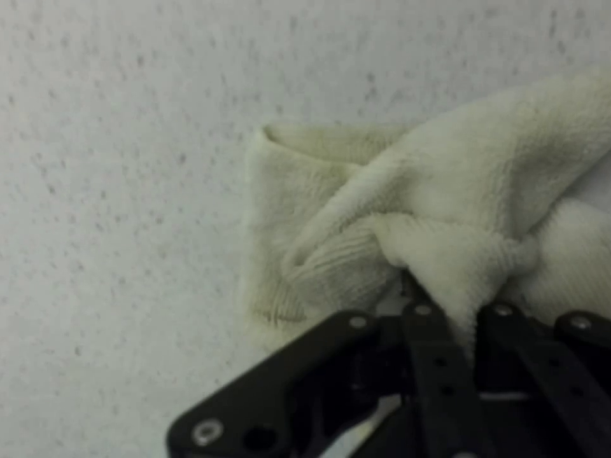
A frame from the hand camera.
| distance camera to the spot at pixel (311, 271) (inches) | 6.0 |
| the cloth located at (466, 172) camera range (inches) | 5.2 |
| range to the spot at pixel (211, 243) (inches) | 7.2 |
| the spot at pixel (114, 87) camera depth (inches) | 6.6 |
| distance from camera to the spot at pixel (255, 427) (inches) | 3.5 |
| the spot at pixel (190, 23) depth value (inches) | 6.0 |
